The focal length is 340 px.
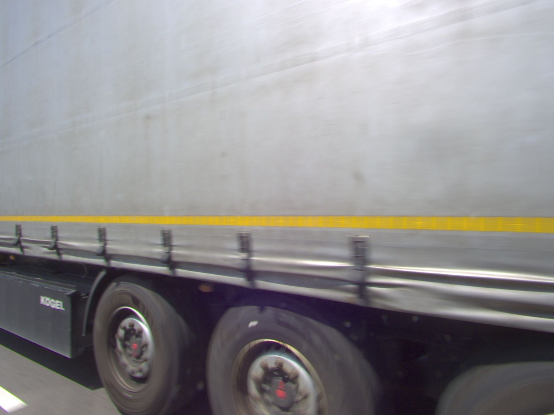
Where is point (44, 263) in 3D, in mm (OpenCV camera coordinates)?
(-2983, 700, 4461)

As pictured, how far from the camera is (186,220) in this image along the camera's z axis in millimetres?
2027

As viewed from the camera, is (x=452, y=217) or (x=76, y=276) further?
(x=76, y=276)

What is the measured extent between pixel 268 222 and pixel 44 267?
12.8ft

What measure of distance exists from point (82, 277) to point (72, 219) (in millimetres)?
1165

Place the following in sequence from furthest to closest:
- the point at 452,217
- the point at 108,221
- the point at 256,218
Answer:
1. the point at 108,221
2. the point at 256,218
3. the point at 452,217

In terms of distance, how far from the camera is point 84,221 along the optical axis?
8.91 feet

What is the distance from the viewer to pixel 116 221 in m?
2.44

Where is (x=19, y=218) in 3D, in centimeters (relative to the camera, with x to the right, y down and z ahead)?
(-260, 11, 352)

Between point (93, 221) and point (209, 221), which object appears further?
point (93, 221)

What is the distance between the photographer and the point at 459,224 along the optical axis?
1.30m

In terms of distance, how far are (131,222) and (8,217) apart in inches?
91.3

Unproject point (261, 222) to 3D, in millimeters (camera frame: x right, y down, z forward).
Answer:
(-79, 73, 1724)

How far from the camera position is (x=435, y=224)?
1.35m

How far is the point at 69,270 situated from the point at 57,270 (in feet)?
0.61

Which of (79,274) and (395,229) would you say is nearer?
(395,229)

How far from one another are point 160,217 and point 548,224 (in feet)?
6.45

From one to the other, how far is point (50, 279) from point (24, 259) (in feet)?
4.87

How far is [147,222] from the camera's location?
7.36 ft

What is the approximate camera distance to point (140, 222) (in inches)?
88.4

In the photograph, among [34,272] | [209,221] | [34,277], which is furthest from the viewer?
[34,272]

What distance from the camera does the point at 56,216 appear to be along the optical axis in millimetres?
3079

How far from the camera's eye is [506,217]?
1.21 meters
